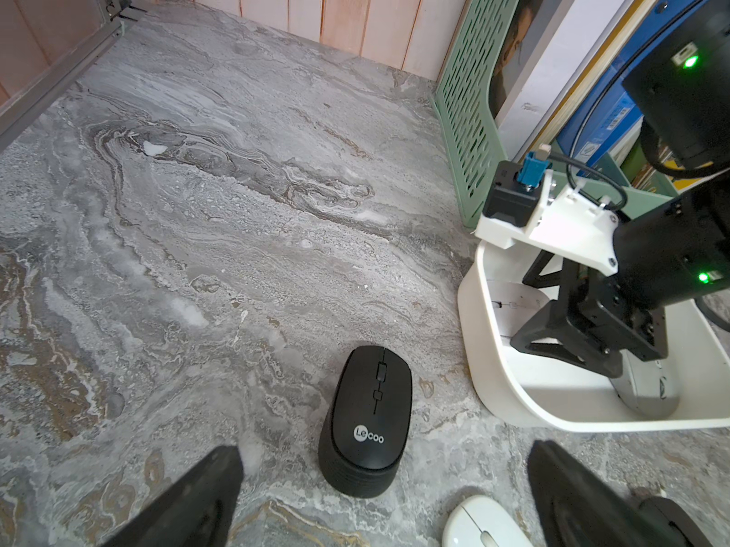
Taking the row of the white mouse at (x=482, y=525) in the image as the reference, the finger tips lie above it.
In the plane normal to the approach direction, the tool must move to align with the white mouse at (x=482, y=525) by 6.5 centimeters right and 14.0 centimeters down.
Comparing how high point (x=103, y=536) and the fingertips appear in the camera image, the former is lower.
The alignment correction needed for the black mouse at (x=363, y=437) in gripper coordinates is 1.4 centimeters left and 8.6 centimeters down.
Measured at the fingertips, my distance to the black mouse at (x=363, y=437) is 11.2 centimeters.
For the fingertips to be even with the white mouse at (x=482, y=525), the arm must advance 5.0 centimeters.
